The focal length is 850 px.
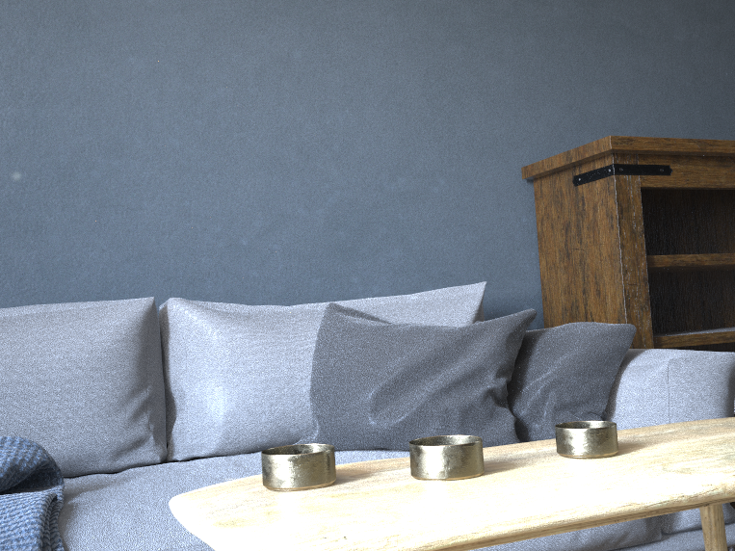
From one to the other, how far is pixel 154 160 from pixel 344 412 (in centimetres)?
93

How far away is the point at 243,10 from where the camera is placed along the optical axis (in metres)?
2.43

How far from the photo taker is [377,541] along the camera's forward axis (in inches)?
24.2

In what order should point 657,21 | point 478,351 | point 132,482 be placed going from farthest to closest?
point 657,21 > point 478,351 > point 132,482

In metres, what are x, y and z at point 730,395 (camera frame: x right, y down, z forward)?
(0.79, 0.26, 1.84)

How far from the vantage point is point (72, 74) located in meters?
2.25

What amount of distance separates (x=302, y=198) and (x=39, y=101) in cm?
74

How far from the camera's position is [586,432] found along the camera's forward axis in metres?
0.86

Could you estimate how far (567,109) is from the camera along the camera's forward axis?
2823 millimetres

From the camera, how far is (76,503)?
4.90 feet

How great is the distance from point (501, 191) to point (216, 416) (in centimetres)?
123

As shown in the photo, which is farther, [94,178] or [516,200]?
[516,200]

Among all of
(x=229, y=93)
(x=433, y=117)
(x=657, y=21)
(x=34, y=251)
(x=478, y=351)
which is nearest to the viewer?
(x=478, y=351)

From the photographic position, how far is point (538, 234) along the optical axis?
2.71 m

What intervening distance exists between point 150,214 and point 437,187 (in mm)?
866

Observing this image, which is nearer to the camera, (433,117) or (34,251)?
(34,251)

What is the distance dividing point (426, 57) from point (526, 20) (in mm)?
406

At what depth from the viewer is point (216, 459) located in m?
1.91

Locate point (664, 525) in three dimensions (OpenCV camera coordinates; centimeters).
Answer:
(62, 52, 177)

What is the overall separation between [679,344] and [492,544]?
1900 mm

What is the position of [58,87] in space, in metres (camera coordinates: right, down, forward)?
(-0.80, -0.49, 2.23)

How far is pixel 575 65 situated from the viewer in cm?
285

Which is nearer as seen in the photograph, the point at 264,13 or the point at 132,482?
the point at 132,482
